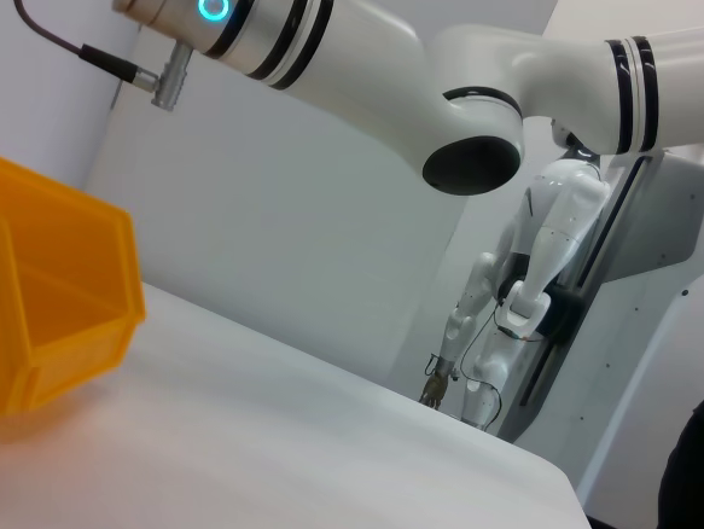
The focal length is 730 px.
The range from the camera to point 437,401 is 8 ft.
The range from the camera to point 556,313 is 7 ft.
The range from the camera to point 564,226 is 6 ft.
